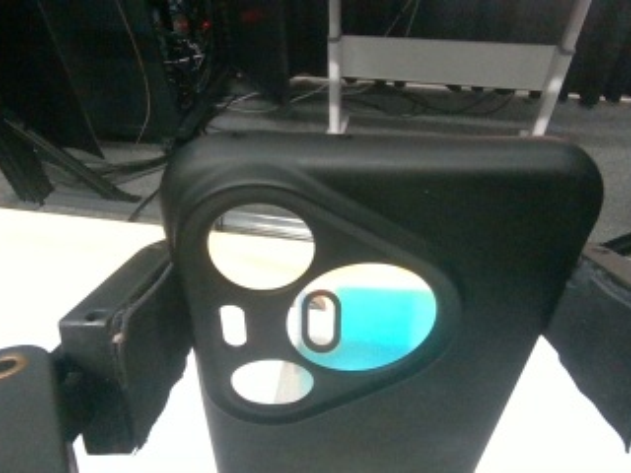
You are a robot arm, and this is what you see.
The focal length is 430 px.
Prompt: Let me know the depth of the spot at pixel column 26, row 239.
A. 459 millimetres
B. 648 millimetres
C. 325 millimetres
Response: A

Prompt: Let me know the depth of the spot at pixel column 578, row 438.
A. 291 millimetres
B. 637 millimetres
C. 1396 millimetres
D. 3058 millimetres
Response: A

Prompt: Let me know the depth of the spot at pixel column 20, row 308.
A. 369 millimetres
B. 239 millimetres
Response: A

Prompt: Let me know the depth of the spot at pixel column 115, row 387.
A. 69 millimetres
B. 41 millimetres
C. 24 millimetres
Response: A

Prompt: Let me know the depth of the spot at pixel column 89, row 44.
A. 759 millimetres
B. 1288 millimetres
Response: B

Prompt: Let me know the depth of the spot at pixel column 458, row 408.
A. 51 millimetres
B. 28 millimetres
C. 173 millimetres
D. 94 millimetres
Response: D

